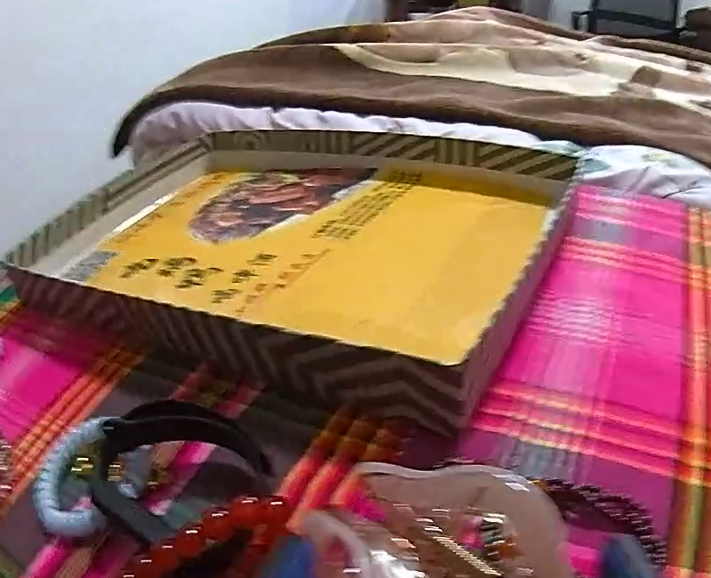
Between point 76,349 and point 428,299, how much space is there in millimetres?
194

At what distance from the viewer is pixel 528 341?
22.8 cm

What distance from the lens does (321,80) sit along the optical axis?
90.5cm

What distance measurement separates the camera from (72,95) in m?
1.350

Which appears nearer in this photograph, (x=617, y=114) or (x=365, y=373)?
(x=365, y=373)

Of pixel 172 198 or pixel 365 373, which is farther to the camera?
pixel 172 198

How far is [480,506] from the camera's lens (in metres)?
0.115

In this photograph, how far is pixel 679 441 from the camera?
168 millimetres

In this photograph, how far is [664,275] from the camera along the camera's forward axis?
0.264m

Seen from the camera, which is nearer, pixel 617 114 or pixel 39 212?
pixel 617 114

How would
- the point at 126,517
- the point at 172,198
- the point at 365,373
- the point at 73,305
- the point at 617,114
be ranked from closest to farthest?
1. the point at 126,517
2. the point at 365,373
3. the point at 73,305
4. the point at 172,198
5. the point at 617,114

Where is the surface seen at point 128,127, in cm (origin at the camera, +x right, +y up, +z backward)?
(-44.9, 33.2, -96.5)

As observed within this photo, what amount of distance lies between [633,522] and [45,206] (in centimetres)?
160.9

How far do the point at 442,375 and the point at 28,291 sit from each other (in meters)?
0.279

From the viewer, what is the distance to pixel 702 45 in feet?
5.964

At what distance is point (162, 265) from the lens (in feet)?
1.070

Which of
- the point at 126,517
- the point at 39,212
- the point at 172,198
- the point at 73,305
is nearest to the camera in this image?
the point at 126,517

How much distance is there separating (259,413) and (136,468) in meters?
0.055

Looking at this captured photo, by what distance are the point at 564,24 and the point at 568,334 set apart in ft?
9.094

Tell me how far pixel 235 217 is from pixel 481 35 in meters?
1.074

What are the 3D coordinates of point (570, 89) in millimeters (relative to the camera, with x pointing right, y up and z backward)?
(357, 371, -861)

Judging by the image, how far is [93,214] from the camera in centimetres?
38.3

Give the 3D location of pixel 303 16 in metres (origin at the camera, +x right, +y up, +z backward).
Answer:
(-0.261, 1.167, -2.081)
